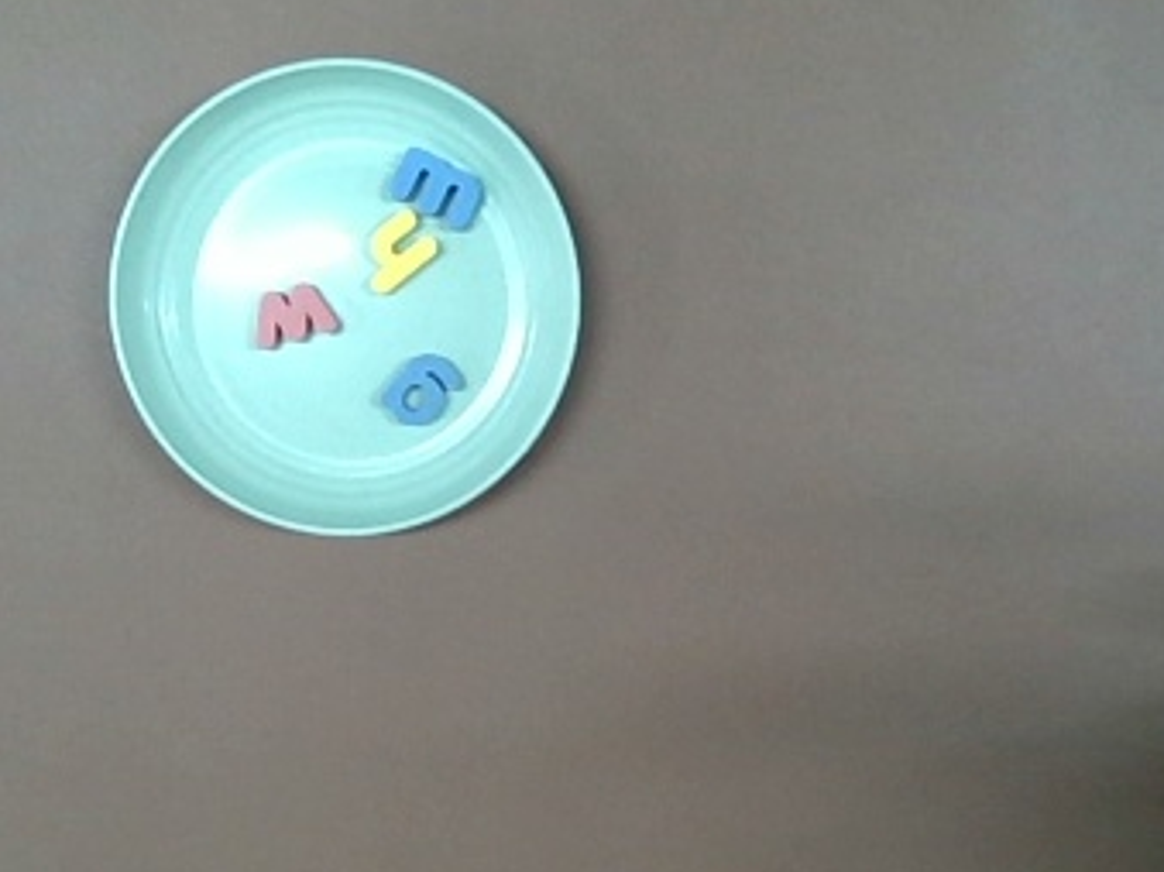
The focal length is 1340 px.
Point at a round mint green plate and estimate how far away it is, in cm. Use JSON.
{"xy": [338, 403], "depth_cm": 58.9}
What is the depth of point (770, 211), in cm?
57.9
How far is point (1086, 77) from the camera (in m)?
0.570
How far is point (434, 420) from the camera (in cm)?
58.6
